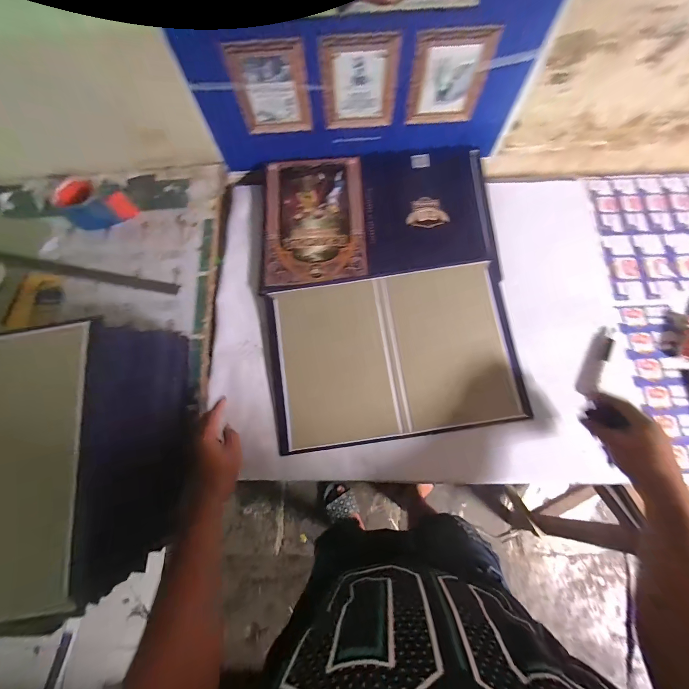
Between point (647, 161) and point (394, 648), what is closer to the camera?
point (394, 648)

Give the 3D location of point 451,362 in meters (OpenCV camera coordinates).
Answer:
(0.202, 0.035, 0.595)

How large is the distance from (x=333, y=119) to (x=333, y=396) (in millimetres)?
532

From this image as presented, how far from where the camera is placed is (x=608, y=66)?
52.3 centimetres

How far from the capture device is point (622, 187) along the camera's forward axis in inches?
25.55

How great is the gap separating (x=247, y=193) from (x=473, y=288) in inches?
19.83

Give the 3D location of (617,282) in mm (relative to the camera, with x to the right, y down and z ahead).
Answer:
(522, -118, 602)

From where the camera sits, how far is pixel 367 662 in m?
0.24

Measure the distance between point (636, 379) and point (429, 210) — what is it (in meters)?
0.48

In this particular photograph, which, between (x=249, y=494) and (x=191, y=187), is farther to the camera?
(x=249, y=494)

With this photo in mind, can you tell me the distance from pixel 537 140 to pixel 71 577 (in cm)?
99.7

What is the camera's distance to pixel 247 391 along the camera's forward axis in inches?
22.38

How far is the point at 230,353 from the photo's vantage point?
58.6 cm

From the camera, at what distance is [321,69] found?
511mm

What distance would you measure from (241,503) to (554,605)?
1.20 meters

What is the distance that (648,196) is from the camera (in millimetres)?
648

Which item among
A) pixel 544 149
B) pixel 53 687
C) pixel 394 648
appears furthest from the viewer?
pixel 53 687

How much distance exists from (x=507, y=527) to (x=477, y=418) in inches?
35.07

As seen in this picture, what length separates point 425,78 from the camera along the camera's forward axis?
53.0 centimetres

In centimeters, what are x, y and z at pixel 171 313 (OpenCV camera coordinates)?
(-31.6, -5.8, 57.5)

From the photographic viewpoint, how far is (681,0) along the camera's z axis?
0.45m

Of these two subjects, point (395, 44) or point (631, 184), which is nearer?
point (395, 44)

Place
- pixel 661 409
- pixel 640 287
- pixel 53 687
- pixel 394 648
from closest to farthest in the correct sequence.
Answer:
pixel 394 648
pixel 661 409
pixel 640 287
pixel 53 687
